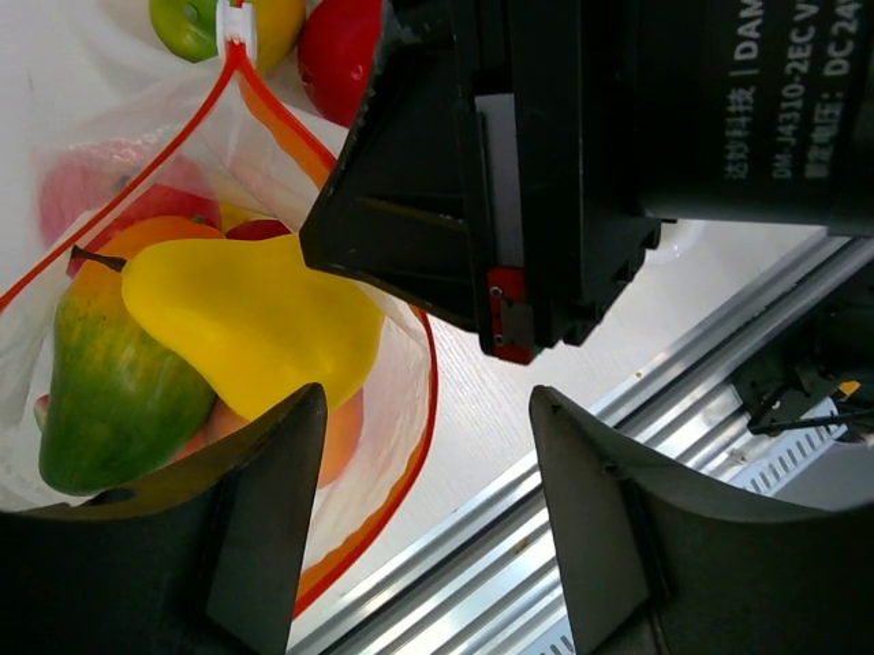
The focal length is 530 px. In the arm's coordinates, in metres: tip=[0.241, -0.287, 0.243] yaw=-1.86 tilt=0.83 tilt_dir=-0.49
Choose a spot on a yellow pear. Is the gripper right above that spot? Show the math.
Yellow pear: at (253, 319)
Where the gripper would land: (362, 339)
Offset right in the image ≈ -0.053 m
Offset up in the image ≈ 0.021 m
Image right, in the arm's axes = (cos(yaw), sin(yaw)) = (cos(-1.86), sin(-1.86)) = (-0.285, -0.958)
Image up, in the arm's axes = (-sin(yaw), cos(yaw)) = (0.958, -0.285)
Move = offset right × image right + offset up × image up = -0.053 × (-0.285, -0.958) + 0.021 × (0.958, -0.285) = (0.035, 0.045) m
Target = tip + move = (0.241, -0.287) + (0.035, 0.045) = (0.276, -0.242) m
Distance to move = √(0.035² + 0.045²) = 0.057 m
Lined up (within 0.02 m)? 0.057 ≥ 0.02, so no
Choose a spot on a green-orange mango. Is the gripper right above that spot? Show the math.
Green-orange mango: at (109, 384)
Where the gripper would land: (362, 339)
Offset right in the image ≈ -0.106 m
Offset up in the image ≈ -0.004 m
Image right, in the arm's axes = (cos(yaw), sin(yaw)) = (cos(-1.86), sin(-1.86)) = (-0.285, -0.958)
Image up, in the arm's axes = (-sin(yaw), cos(yaw)) = (0.958, -0.285)
Move = offset right × image right + offset up × image up = -0.106 × (-0.285, -0.958) + (-0.004) × (0.958, -0.285) = (0.026, 0.103) m
Target = tip + move = (0.241, -0.287) + (0.026, 0.103) = (0.267, -0.184) m
Distance to move = √(0.026² + 0.103²) = 0.106 m
Lined up (within 0.02 m)? 0.106 ≥ 0.02, so no
